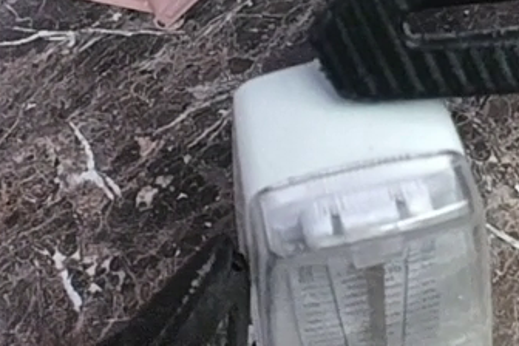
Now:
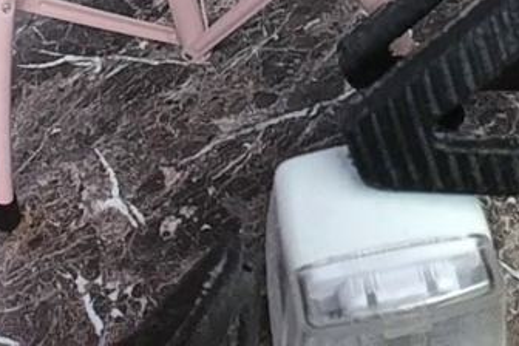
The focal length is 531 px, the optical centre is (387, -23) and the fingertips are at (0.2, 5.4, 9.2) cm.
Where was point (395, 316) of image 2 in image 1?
[364, 242]
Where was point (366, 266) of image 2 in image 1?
[332, 187]
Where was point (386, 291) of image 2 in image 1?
[354, 214]
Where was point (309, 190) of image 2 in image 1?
[273, 108]
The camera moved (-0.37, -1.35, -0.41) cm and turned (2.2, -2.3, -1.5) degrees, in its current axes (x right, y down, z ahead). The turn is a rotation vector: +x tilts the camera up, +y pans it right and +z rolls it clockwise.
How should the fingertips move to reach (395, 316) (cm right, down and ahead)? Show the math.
Same point in image 1: (364, 242)
Lens distortion: too large to triangulate
Depth by eye: about 8.0 cm
Right of the camera: about 0.1 cm
Down from the camera: about 5.9 cm
From the fingertips = (right, down, depth) - fingertips = (0.1, 5.9, 8.0) - (0.2, 5.4, 9.2) = (-0.1, 0.5, -1.2) cm
Between the fingers? yes
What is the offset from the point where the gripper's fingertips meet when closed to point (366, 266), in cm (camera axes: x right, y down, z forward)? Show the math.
Same point in image 1: (332, 187)
Lens distortion: too large to triangulate
Depth by eye: about 8.3 cm
Right of the camera: about -0.4 cm
Down from the camera: about 5.0 cm
From the fingertips = (right, down, depth) - fingertips = (-0.4, 5.0, 8.3) - (0.2, 5.4, 9.2) = (-0.6, -0.4, -0.9) cm
Between the fingers? yes
